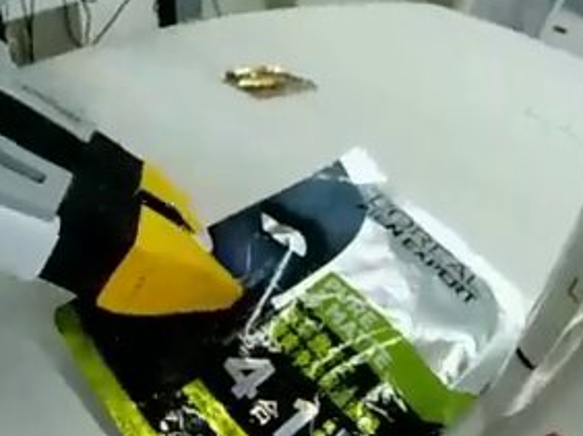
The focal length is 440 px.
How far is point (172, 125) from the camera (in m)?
0.289
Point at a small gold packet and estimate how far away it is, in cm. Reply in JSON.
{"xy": [263, 79], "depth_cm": 35.8}
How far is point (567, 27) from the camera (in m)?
1.592
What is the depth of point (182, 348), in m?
0.146
